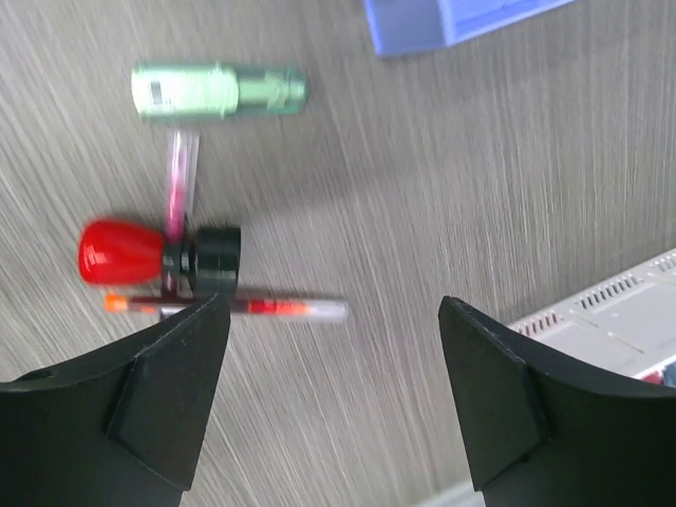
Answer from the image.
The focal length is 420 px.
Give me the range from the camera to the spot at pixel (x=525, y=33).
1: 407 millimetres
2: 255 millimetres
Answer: 2
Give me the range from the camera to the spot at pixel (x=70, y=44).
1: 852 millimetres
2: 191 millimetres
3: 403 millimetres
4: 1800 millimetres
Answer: 2
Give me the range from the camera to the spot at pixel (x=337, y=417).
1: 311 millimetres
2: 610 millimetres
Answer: 1
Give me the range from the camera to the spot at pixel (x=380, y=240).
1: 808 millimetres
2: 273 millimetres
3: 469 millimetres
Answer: 2
